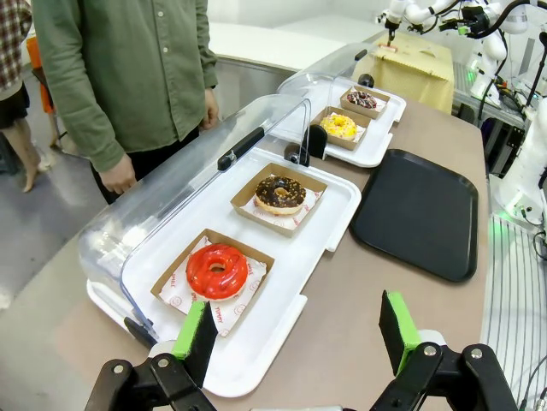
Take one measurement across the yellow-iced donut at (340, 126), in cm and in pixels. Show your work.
Real span ≈ 9.4 cm
Edge pixels: (322, 119), (356, 132)
Span in the image = √((356 − 322)² + (132 − 119)²) = 36 px
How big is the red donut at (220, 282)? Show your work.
Real span ≈ 8.9 cm
Edge pixels: (186, 271), (247, 271)
Span in the image = 247 − 186 = 61 px
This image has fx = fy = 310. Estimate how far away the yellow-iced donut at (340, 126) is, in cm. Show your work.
Distance from the camera = focal length × real span ÷ span in the image = 310 × 9.4 ÷ 36 = 80.9 cm
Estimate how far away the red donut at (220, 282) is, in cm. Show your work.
Distance from the camera = focal length × real span ÷ span in the image = 310 × 8.9 ÷ 61 = 45.2 cm
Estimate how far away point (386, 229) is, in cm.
56.1
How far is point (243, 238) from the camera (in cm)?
52.5
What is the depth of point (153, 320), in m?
0.404
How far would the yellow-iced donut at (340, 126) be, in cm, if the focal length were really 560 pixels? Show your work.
Distance from the camera = focal length × real span ÷ span in the image = 560 × 9.4 ÷ 36 = 146.2 cm
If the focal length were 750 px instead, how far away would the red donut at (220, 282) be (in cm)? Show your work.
Distance from the camera = focal length × real span ÷ span in the image = 750 × 8.9 ÷ 61 = 109.4 cm
